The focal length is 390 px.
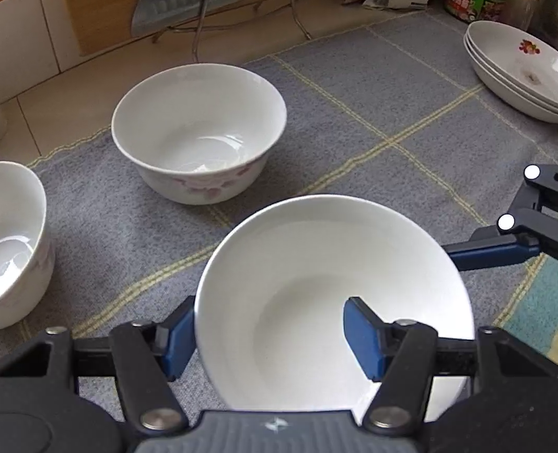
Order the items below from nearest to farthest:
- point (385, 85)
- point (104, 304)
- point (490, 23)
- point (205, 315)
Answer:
point (205, 315) → point (104, 304) → point (385, 85) → point (490, 23)

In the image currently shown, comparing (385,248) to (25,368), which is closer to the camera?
(25,368)

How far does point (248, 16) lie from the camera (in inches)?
16.70

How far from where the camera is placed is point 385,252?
0.164 m

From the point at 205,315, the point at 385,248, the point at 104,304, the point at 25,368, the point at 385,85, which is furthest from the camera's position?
the point at 385,85

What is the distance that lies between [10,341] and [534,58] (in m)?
0.618

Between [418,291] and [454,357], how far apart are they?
66mm

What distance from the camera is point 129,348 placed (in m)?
0.088

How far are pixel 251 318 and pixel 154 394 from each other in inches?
3.38

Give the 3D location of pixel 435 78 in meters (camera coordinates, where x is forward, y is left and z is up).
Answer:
(0.376, -0.170, 0.159)

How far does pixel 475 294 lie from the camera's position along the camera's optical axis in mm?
229

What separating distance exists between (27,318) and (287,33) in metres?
0.382

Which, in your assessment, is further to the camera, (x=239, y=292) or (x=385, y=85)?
(x=385, y=85)

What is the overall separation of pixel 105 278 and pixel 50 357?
14.4cm

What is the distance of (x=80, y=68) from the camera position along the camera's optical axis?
351mm

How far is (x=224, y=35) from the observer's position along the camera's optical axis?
39.2 cm

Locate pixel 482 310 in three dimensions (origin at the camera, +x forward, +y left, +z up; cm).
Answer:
(22.3, -13.1, -5.5)

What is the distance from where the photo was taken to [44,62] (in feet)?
1.063

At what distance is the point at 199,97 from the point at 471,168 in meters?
0.226

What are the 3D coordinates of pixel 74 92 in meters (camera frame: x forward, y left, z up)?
(0.326, 0.199, 0.129)

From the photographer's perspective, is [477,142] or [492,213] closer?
[492,213]

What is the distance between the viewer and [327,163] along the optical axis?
28.6 cm

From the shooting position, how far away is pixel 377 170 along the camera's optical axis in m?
0.287
